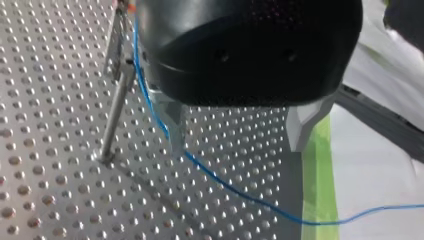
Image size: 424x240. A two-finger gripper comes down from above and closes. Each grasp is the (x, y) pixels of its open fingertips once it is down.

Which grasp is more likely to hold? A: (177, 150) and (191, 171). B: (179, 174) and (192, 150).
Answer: B

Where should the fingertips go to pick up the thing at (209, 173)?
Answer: [[193, 182], [206, 155]]

